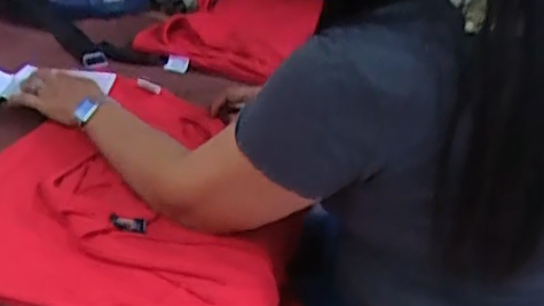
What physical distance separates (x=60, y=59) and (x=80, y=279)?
1.857ft

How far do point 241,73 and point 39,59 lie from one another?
334mm

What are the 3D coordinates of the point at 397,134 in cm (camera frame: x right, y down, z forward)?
(10.0, -1.4, 59.7)

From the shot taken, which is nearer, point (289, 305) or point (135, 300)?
point (135, 300)

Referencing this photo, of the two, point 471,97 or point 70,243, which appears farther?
point 70,243

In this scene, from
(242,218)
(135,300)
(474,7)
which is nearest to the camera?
(474,7)

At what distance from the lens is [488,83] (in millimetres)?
585

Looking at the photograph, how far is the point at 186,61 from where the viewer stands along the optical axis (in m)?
1.098

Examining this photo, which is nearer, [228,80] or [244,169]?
[244,169]

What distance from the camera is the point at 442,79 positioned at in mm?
586

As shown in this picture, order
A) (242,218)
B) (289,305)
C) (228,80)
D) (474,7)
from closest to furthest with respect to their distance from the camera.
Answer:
(474,7) < (242,218) < (289,305) < (228,80)

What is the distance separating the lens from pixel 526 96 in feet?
1.922

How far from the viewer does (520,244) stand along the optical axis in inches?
25.01

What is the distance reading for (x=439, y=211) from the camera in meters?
0.632

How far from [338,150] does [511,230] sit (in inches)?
6.45

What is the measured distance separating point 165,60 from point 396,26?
574 mm

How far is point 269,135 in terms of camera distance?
0.619 meters

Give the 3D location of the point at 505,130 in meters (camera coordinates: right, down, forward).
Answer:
(0.181, -0.017, 0.591)

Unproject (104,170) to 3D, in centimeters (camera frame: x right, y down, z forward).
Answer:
(-19.8, 2.0, 82.9)

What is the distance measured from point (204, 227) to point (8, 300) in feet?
0.708

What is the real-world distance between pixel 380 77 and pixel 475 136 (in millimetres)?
88

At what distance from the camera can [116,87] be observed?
102.4 centimetres

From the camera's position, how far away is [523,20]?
57.6 cm
